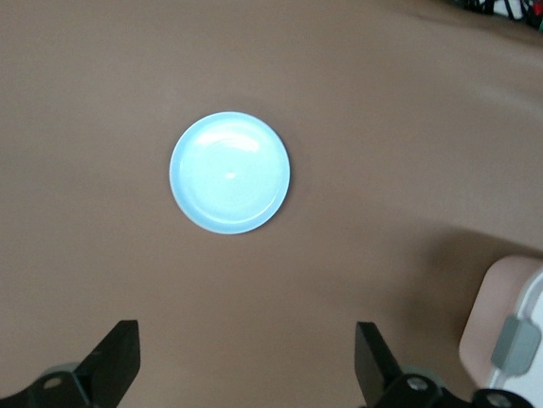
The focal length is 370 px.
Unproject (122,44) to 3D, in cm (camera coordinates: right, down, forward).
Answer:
(-23.5, -25.2, 57.4)

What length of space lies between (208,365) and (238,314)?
0.336 ft

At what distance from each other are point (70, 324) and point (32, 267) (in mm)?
116

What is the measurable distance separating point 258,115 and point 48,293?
1.509 feet

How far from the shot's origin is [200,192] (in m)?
0.58

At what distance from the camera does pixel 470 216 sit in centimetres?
55.9

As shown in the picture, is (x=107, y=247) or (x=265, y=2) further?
(x=107, y=247)

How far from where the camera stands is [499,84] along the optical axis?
54.2 cm

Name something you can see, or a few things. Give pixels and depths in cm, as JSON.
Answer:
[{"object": "blue plate", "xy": [229, 173], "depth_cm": 57.2}]

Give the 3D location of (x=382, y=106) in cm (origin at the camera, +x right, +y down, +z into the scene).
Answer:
(16.8, -14.7, 55.5)

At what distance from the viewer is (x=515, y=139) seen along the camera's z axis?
21.49 inches

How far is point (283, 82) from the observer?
22.14 inches

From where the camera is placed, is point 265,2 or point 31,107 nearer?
point 265,2

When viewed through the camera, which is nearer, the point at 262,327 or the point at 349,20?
the point at 349,20

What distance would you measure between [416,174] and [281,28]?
30.2 centimetres

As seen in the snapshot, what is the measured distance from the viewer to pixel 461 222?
1.838 feet

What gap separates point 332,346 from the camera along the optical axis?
0.59 metres

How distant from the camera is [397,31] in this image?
546 mm
